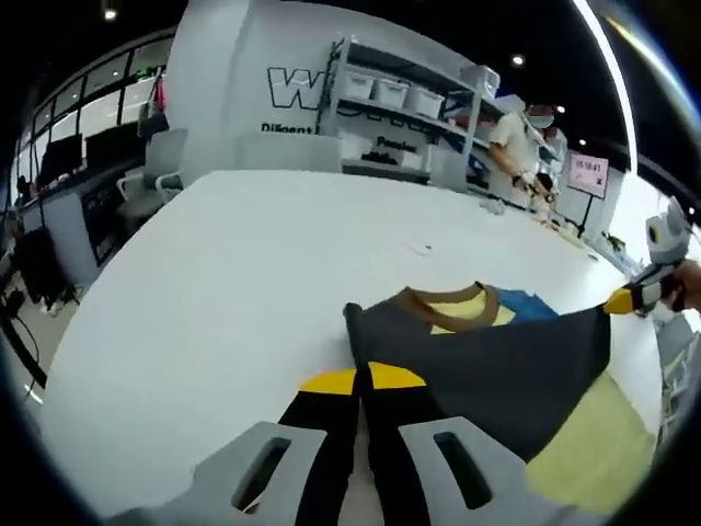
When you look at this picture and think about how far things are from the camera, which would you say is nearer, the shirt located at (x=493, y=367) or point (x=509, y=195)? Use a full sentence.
Between the shirt located at (x=493, y=367) and point (x=509, y=195), the one that comes first in depth is the shirt located at (x=493, y=367).
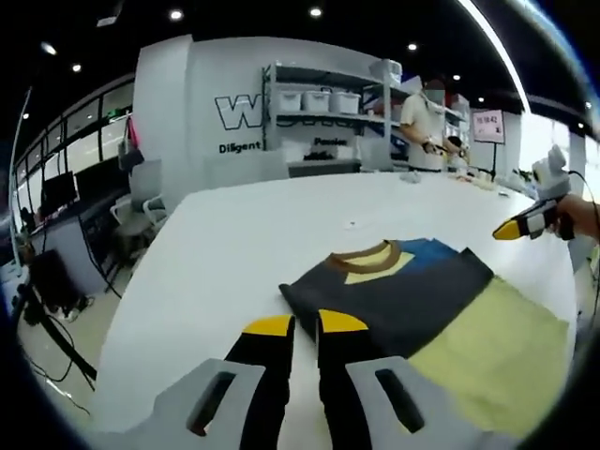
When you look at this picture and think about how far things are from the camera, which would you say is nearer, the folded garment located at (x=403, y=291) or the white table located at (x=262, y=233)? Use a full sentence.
Between the folded garment located at (x=403, y=291) and the white table located at (x=262, y=233), the one that comes first in depth is the folded garment.
